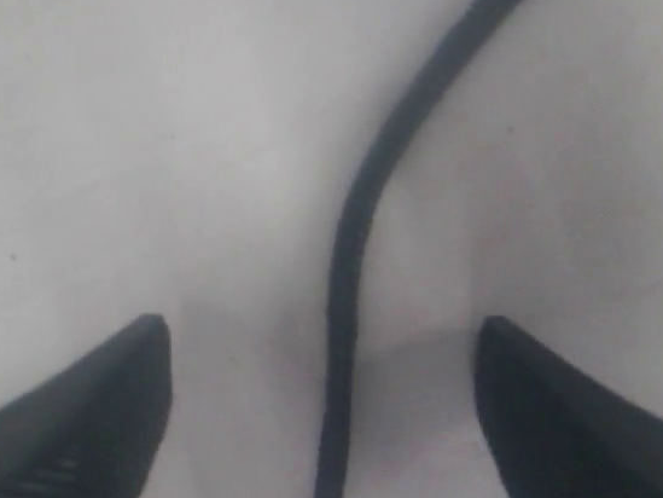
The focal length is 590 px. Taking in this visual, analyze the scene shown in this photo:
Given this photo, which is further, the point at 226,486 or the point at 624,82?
the point at 226,486

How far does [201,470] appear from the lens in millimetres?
150

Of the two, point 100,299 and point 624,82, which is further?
point 100,299

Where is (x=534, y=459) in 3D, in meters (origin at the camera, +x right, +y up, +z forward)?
(0.031, -0.033, 0.095)

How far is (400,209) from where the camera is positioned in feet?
0.42

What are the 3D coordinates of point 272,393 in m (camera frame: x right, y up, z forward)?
(-0.014, -0.034, 0.142)

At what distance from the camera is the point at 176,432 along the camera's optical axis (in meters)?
0.15

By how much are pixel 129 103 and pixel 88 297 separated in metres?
0.05

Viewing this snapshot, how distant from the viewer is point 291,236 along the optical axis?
0.13m

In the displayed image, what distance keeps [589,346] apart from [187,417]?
0.306ft

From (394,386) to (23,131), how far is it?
105mm

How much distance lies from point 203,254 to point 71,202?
34 millimetres

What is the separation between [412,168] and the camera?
126 millimetres

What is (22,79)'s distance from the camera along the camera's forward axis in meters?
0.14

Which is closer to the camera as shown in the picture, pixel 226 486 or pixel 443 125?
pixel 443 125

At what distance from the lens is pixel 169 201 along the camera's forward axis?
137 mm

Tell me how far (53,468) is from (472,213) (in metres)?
0.09

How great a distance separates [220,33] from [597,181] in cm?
8.5

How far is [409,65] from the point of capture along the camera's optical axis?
4.78 inches

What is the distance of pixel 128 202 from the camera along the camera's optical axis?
0.455ft

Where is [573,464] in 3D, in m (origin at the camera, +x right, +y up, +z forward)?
(0.032, -0.028, 0.081)
